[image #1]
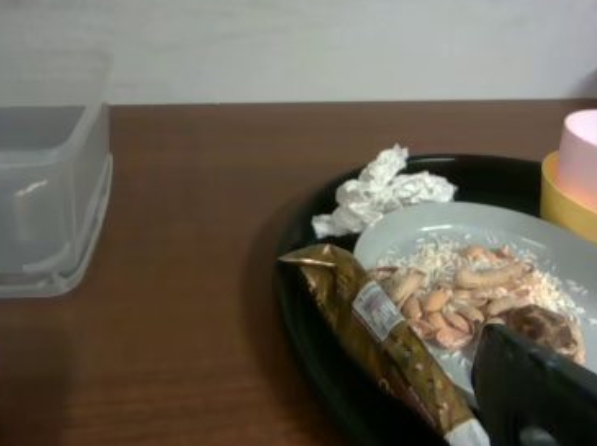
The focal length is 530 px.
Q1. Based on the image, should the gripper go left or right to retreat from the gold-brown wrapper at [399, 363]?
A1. left

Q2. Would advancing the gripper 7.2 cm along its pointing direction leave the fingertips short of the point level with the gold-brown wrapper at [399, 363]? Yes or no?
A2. yes

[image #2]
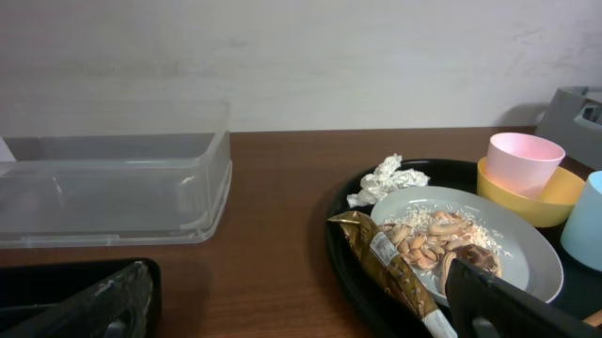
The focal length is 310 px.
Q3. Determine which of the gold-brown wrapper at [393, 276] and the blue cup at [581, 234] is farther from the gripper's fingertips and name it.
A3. the blue cup

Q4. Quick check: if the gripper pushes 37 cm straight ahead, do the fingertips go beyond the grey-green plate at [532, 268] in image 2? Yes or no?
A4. yes

